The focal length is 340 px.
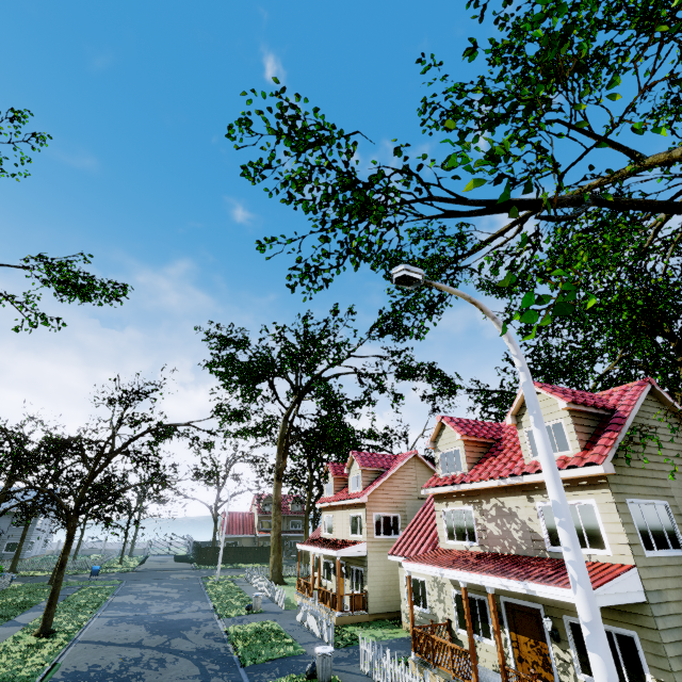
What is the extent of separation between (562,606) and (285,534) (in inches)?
2065

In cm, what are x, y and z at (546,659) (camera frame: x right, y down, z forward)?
(622, 965, 1034)

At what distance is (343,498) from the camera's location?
24.1 meters

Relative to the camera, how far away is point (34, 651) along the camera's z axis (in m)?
14.8

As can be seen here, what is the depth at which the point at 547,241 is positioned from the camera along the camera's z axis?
31.9ft

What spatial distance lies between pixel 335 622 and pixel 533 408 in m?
19.7

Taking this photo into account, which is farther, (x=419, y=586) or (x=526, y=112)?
(x=419, y=586)

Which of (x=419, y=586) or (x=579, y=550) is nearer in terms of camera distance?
(x=579, y=550)

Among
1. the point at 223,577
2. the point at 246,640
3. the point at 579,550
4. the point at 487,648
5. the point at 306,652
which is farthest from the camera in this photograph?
the point at 223,577

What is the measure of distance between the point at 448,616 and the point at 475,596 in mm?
2050

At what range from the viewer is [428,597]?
1645 cm

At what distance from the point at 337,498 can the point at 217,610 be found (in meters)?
10.3

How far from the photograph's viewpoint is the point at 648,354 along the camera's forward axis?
1304 cm

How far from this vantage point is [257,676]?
12758 millimetres

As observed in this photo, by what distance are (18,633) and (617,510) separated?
2692 centimetres

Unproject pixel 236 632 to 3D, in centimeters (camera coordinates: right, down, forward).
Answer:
(-532, 1478, 1730)

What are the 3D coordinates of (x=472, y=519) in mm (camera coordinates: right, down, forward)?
(5361, 7271, 13891)

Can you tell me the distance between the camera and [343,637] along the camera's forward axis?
1656cm

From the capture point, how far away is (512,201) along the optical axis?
7.08m

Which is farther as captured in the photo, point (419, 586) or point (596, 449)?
point (419, 586)

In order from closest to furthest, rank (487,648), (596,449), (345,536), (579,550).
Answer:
(579,550), (596,449), (487,648), (345,536)

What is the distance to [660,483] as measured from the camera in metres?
10.6

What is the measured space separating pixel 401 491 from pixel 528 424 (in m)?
13.4
